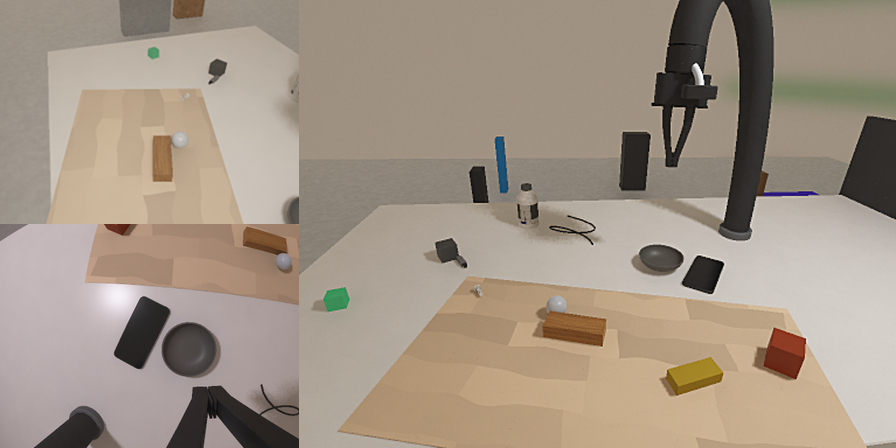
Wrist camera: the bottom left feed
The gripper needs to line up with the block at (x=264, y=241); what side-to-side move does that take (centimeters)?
From here, 17.2 cm right.
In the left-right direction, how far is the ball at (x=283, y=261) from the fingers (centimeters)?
Should be 21.2 cm right.
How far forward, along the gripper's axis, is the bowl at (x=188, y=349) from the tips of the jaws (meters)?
Looks like 0.242 m.
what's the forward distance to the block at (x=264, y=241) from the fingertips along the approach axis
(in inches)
Estimated 8.9 in.
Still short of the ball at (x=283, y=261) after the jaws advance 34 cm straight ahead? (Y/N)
N
